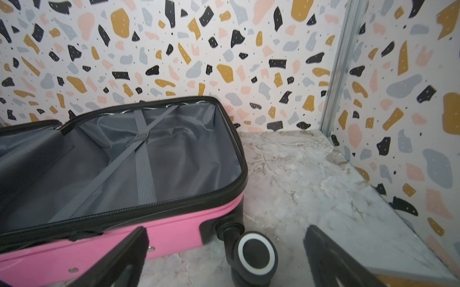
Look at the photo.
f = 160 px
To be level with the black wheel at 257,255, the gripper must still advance 6 cm.
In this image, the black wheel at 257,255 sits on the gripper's right.
